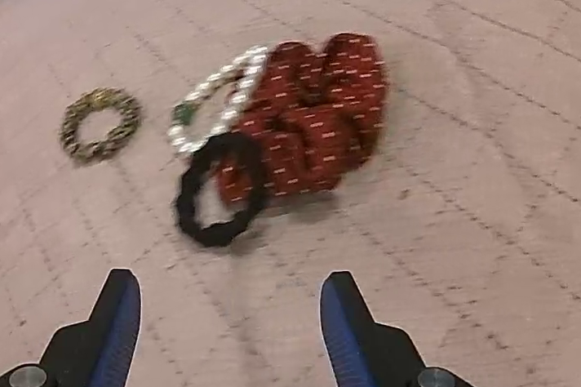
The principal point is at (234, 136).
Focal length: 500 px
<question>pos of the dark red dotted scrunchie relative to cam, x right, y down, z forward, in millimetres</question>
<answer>(38, -20, 216)</answer>
